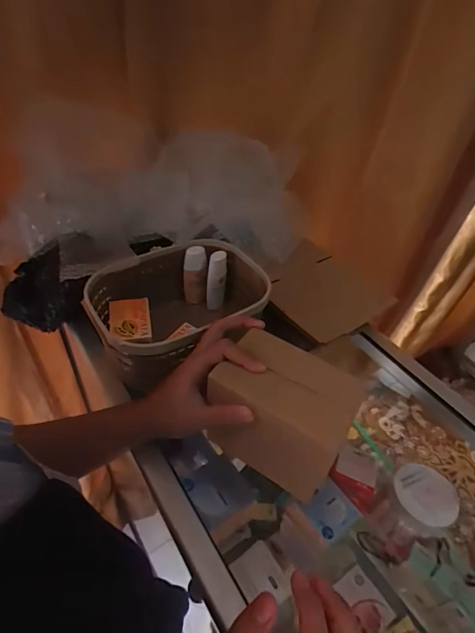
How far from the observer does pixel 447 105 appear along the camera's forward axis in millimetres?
703

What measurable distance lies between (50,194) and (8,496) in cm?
45.3

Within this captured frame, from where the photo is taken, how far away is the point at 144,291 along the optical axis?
1.837 feet

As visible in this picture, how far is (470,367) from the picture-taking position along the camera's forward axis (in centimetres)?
176.2

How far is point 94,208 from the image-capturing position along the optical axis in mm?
584

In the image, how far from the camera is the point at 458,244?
113.6 cm

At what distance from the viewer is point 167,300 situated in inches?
22.45

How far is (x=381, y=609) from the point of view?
50.0cm

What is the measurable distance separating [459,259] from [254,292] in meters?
0.896

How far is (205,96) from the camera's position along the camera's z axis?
0.573 metres

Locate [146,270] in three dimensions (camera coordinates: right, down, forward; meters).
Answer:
(-0.129, -0.066, 0.545)

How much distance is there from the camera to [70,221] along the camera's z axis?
0.558m

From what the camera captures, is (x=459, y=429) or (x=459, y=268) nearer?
(x=459, y=268)

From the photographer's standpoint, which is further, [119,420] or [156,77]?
[156,77]

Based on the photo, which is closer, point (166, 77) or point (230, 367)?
point (230, 367)

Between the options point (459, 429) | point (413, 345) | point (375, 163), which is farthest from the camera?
point (459, 429)

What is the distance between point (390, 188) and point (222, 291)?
53.7cm

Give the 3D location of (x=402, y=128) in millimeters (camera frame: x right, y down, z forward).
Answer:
(313, -359, 729)

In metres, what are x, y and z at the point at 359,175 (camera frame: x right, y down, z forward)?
(0.267, -0.310, 0.840)

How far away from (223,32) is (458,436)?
1.662m

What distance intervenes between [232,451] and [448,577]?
347 millimetres

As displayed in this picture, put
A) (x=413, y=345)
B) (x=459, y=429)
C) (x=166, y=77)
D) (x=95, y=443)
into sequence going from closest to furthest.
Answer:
(x=95, y=443) → (x=166, y=77) → (x=413, y=345) → (x=459, y=429)

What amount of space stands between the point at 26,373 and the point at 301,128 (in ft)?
2.234
